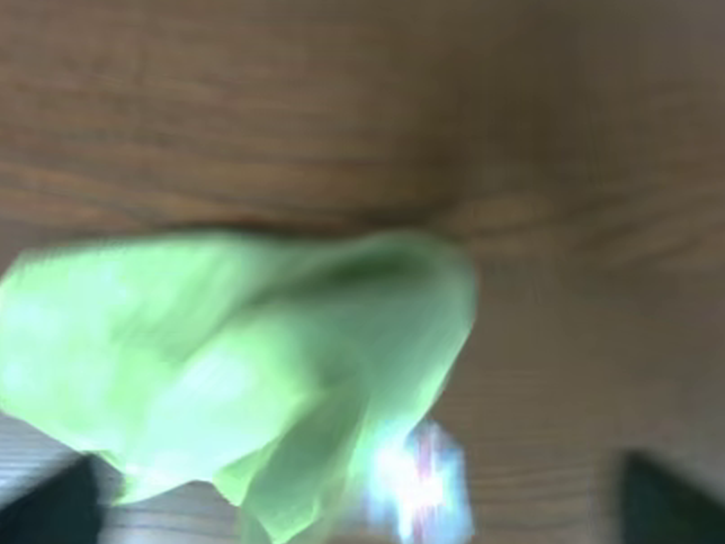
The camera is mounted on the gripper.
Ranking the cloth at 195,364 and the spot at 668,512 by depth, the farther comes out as the cloth at 195,364.
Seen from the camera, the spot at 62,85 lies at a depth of 0.317 m.
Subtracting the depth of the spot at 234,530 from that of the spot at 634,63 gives 0.069 m.
